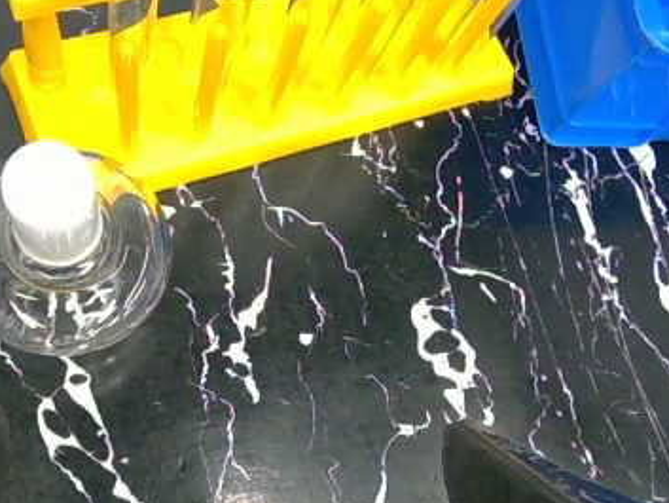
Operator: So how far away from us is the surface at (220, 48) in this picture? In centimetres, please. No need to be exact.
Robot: Around 27 centimetres.
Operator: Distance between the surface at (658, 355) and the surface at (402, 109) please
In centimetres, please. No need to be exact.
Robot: roughly 17 centimetres
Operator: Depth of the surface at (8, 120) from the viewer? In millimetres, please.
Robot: 315 millimetres from the camera.
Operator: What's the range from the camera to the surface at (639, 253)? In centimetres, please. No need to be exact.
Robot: 39 centimetres or so.
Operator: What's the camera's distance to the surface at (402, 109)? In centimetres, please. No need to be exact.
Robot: I'd say 36 centimetres.
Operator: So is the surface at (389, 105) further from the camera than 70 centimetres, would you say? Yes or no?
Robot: No
